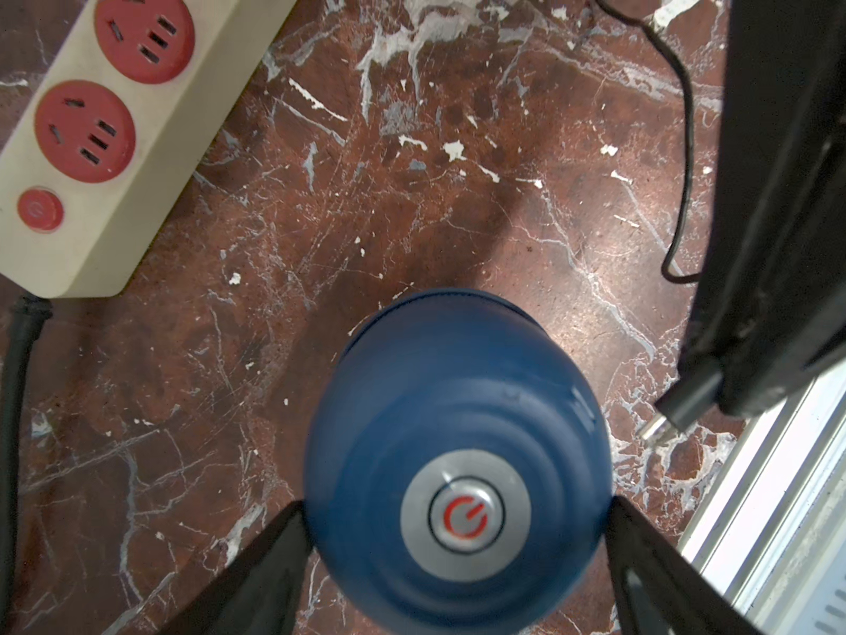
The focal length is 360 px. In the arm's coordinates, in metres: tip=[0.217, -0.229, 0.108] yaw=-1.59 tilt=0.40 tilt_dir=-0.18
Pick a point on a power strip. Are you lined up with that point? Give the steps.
Power strip: pixel (64, 232)
Going straight down, the gripper lands at: (451, 517)
Error right in the image ≈ -0.156 m
Error up in the image ≈ 0.079 m
Image right, in the arm's axes = (cos(yaw), sin(yaw)) = (cos(-1.59), sin(-1.59)) = (-0.019, -1.000)
Image up, in the arm's axes = (-sin(yaw), cos(yaw)) = (1.000, -0.019)
Move = error right × image right + error up × image up = -0.156 × (-0.019, -1.000) + 0.079 × (1.000, -0.019) = (0.082, 0.154) m
Goal = tip + move = (0.217, -0.229) + (0.082, 0.154) = (0.299, -0.075) m
Distance to move = √(0.082² + 0.154²) = 0.174 m
Lined up (within 0.02 m)? 0.174 ≥ 0.02, so no
